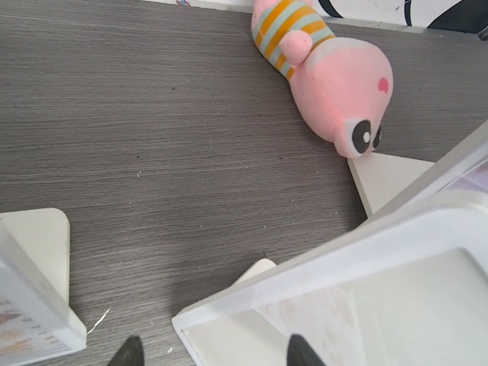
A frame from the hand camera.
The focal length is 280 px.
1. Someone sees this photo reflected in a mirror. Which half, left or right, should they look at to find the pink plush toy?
left
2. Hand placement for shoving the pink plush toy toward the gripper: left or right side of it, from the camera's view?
right
